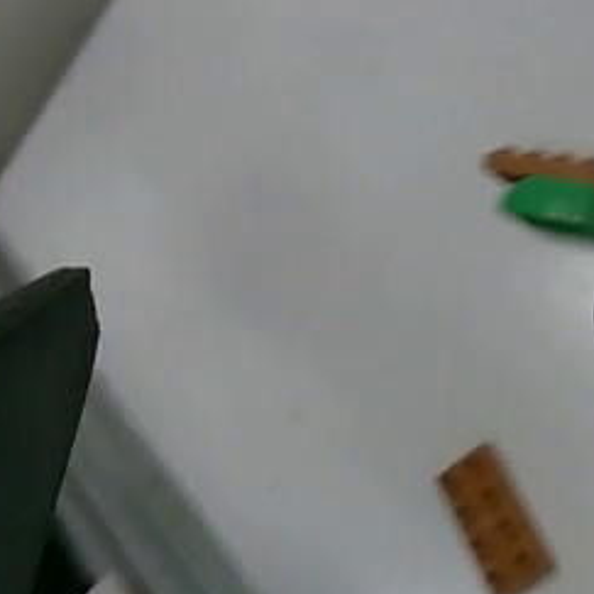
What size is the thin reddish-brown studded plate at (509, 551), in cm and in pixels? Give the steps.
Actual span ~ 6.5 cm
Edges: (462, 457), (527, 589)
Span in pixels = sqrt((527 - 462)**2 + (589 - 457)**2) = 147 px
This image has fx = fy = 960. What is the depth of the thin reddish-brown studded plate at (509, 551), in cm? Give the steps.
Distance = focal length * actual span / span in pixels = 960 * 6.5 / 147 = 42.4 cm
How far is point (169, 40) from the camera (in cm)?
72.7
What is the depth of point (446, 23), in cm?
57.3
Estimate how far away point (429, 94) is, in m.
0.561
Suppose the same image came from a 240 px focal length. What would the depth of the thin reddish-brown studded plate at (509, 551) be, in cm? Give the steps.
Distance = focal length * actual span / span in pixels = 240 * 6.5 / 147 = 10.6 cm
